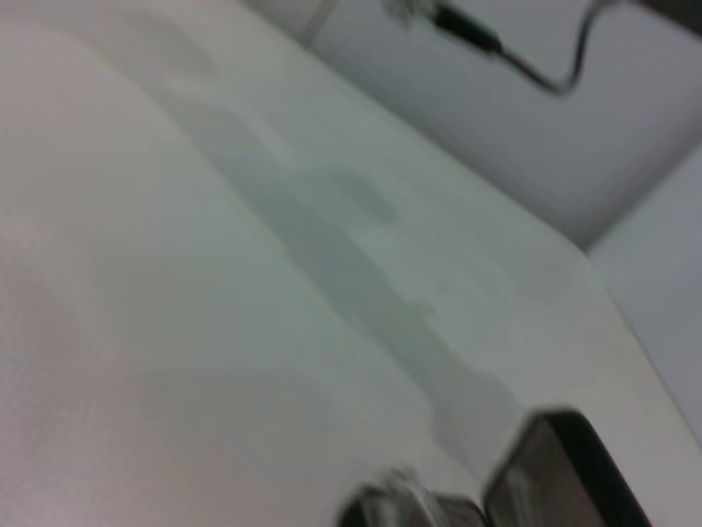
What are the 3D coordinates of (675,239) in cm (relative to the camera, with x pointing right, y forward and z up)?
(31.1, 65.8, 2.6)

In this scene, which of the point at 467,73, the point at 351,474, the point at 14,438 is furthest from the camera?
the point at 467,73

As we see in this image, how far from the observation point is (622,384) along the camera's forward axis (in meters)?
0.57

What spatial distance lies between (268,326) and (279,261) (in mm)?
55

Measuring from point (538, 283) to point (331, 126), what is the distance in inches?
8.97

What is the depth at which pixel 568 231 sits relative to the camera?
0.74 metres

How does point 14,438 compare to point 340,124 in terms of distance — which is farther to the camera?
point 340,124

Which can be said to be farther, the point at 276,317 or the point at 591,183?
the point at 591,183

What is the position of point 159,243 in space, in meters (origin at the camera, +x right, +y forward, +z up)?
(-0.092, 0.308, 0.011)

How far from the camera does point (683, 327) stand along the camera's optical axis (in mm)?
611

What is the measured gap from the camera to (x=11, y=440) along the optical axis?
200mm

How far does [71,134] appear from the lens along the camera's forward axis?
1.055 feet

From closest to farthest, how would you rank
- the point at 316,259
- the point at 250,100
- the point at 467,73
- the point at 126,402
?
the point at 126,402 → the point at 316,259 → the point at 250,100 → the point at 467,73

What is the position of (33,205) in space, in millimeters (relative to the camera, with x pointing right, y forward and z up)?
(-132, 273, 25)

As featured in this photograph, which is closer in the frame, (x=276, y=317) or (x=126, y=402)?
(x=126, y=402)

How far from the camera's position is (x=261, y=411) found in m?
0.28

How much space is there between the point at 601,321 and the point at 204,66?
423 mm

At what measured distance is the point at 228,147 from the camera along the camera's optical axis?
0.41 metres

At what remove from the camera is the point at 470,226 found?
583 millimetres

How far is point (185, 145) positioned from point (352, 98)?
271 millimetres

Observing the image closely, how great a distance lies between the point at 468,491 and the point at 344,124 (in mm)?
337

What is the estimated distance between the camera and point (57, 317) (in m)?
0.24

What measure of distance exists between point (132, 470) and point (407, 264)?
0.27 metres
